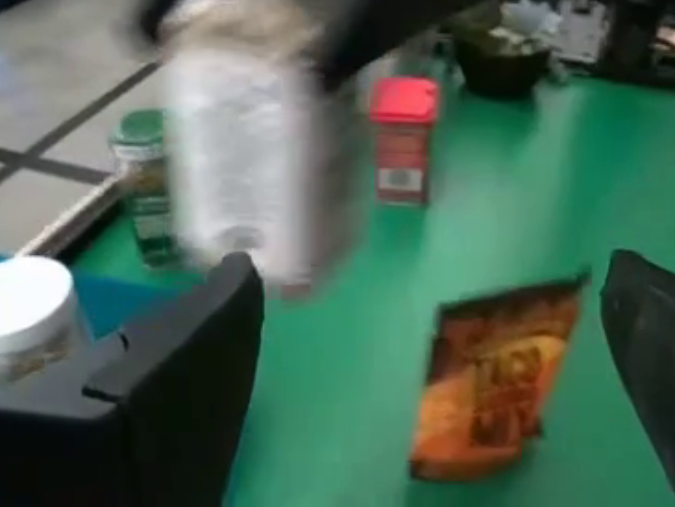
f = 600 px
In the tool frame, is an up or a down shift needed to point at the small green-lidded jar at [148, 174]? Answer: down
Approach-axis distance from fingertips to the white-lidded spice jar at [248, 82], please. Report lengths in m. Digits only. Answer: 0.042
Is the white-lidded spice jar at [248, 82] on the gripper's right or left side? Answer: left
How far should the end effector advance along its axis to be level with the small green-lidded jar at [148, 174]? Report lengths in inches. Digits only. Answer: 10.1
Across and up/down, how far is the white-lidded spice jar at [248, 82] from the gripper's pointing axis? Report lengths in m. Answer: 0.040 to the left, then 0.029 up
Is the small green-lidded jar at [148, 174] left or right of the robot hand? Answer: left
